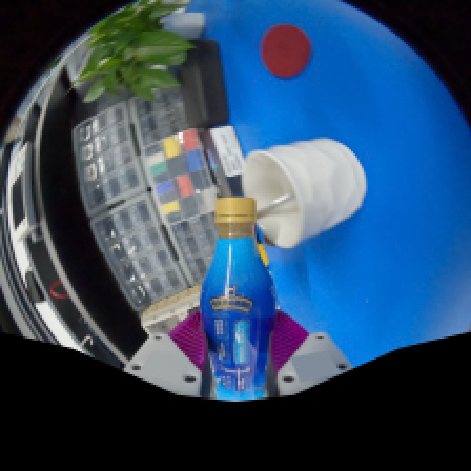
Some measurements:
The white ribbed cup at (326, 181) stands 3.7 inches high.
